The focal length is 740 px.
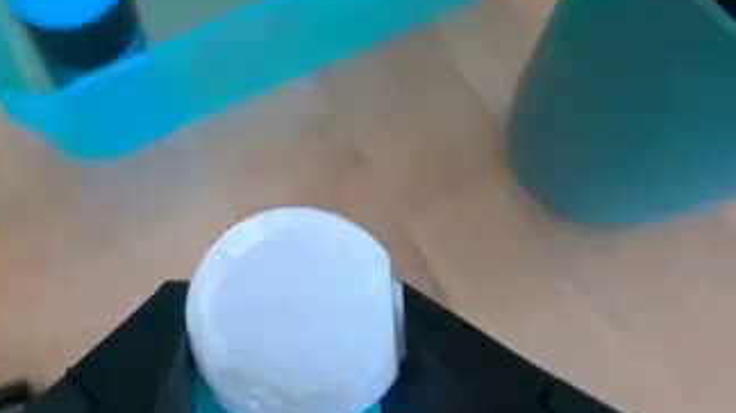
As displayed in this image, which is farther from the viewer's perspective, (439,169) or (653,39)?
(439,169)

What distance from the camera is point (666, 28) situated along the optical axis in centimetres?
15.2

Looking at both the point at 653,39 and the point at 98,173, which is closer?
the point at 653,39

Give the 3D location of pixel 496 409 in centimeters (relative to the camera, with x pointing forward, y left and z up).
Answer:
(7.2, -1.1, -1.9)

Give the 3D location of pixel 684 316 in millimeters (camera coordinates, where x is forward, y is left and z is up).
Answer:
(254, -96, -34)

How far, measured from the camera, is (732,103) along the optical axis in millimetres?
155

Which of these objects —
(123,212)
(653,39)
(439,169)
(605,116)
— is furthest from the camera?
(439,169)

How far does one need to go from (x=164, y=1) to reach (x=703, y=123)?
0.586 feet

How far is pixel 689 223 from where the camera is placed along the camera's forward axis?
0.26 m

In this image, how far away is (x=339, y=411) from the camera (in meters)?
0.09

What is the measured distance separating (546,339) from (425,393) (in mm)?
165

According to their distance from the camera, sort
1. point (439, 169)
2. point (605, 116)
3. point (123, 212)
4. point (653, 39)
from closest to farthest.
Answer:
1. point (653, 39)
2. point (605, 116)
3. point (123, 212)
4. point (439, 169)

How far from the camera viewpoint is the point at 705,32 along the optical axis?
0.14 metres

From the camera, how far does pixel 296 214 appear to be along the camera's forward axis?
0.09 m

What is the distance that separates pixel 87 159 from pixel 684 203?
0.18m

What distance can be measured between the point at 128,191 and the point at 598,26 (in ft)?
0.48

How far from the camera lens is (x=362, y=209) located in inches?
9.74

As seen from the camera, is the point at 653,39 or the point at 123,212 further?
the point at 123,212

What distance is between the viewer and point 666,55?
15.7 centimetres

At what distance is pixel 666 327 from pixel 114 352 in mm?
212

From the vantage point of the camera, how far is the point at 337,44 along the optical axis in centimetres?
24.5

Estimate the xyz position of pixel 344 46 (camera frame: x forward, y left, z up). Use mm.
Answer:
(250, 9, 54)
